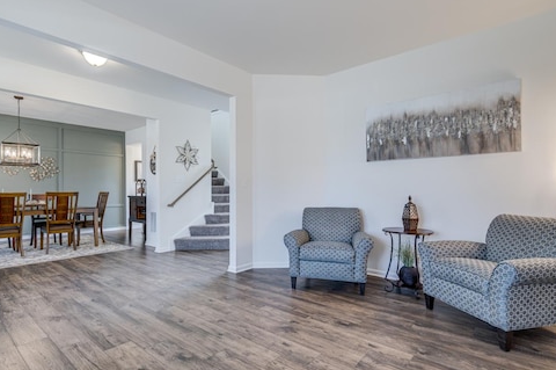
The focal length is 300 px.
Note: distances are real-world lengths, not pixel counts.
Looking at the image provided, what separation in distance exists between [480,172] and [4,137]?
8.38m

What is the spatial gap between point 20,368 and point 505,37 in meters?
4.70

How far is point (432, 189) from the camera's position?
11.4ft

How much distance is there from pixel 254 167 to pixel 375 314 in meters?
2.45

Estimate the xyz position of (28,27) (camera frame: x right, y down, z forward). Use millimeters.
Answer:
(-1917, -1201, 2237)

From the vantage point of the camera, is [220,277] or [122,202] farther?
[122,202]

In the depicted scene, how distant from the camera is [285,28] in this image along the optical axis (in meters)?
3.07

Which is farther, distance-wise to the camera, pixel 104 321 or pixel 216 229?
pixel 216 229

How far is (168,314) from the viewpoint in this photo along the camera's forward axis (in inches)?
97.9

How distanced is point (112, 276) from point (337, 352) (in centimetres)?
293

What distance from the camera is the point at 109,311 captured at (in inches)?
99.5

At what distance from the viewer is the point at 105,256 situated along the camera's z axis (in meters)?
4.68

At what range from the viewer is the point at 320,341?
6.94ft

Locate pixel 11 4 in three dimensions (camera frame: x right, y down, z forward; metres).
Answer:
(-1.97, -1.32, 2.15)

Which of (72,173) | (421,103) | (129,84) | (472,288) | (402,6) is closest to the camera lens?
(472,288)

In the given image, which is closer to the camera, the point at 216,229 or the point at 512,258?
the point at 512,258

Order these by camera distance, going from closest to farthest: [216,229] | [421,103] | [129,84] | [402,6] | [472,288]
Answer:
1. [472,288]
2. [402,6]
3. [421,103]
4. [129,84]
5. [216,229]

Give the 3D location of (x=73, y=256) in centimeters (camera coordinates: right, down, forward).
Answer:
(-330, 116, 458)

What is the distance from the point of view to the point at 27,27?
2.23 m

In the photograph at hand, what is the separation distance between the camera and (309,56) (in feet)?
12.2

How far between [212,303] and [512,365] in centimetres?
222

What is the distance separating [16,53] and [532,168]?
559 centimetres

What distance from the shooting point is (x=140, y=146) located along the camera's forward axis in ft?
27.4
